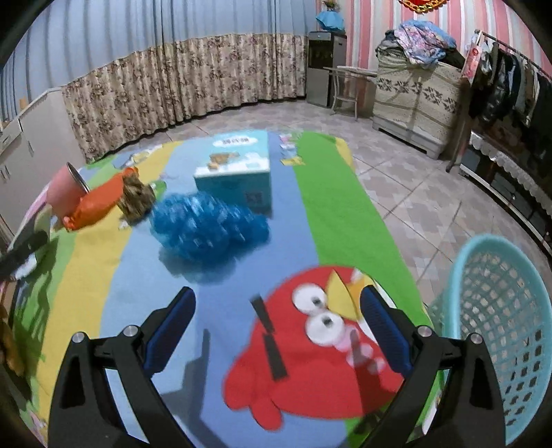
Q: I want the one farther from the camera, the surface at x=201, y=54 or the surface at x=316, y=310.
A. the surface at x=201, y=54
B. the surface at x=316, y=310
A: A.
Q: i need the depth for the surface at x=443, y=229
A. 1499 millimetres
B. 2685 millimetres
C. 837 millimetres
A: C.
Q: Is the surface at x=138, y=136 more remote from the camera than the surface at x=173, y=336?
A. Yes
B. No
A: A.
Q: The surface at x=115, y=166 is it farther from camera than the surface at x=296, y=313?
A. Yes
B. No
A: A.
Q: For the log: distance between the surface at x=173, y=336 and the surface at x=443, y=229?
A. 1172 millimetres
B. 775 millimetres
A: A.
